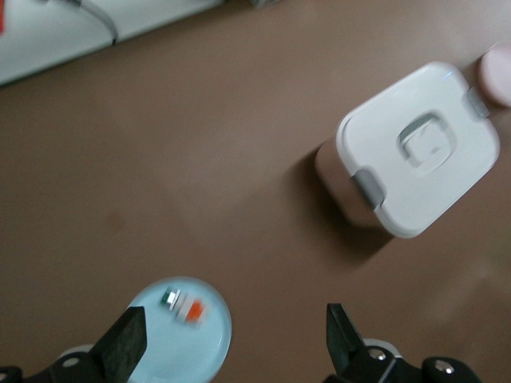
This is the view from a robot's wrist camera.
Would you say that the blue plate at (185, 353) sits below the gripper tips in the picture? yes
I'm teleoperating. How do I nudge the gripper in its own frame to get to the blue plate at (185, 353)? left 0.113 metres / down 0.234 metres / forward 0.332 metres
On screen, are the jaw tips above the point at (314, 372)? yes
